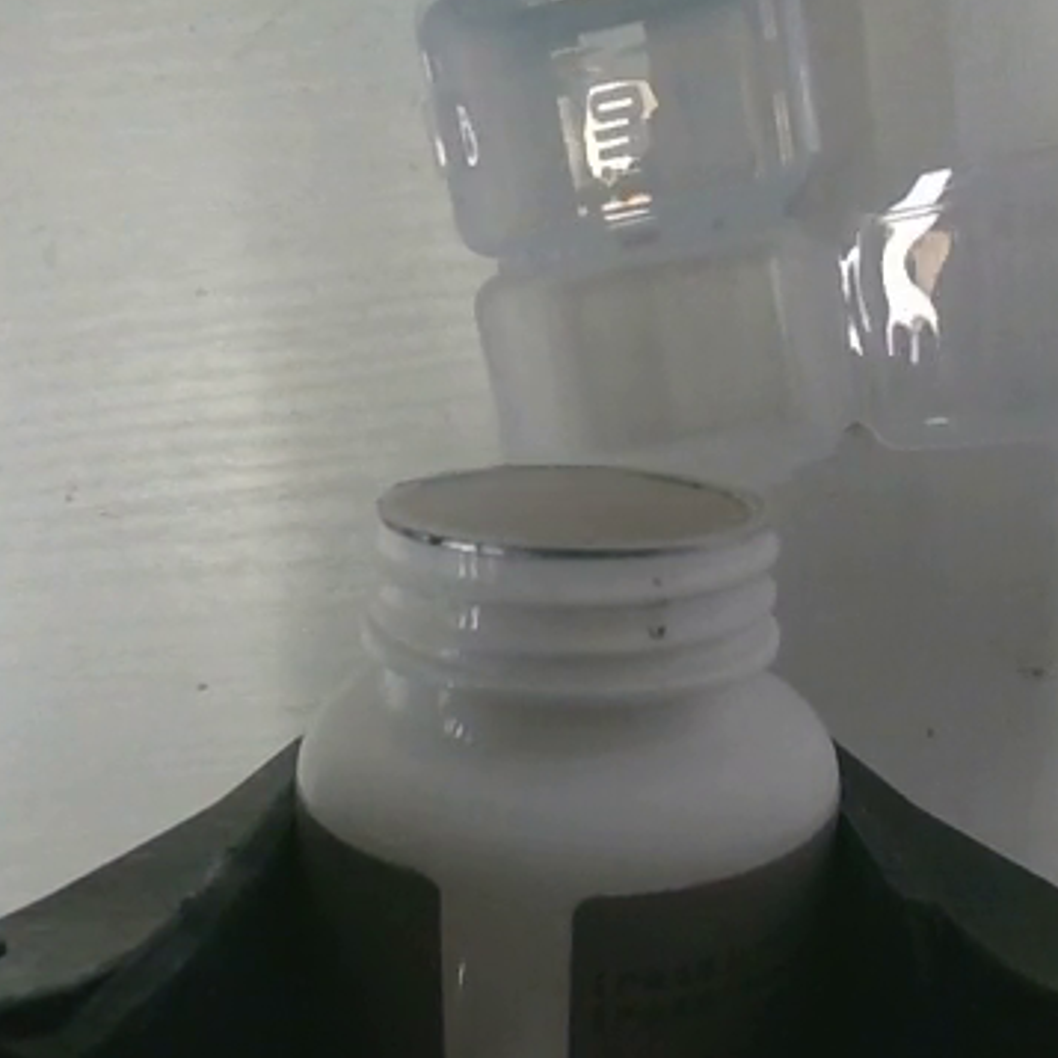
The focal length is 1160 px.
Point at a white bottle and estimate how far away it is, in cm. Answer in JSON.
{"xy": [570, 807], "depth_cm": 8.6}
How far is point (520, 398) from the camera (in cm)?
15.2
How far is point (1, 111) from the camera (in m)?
0.15
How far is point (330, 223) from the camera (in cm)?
14.8
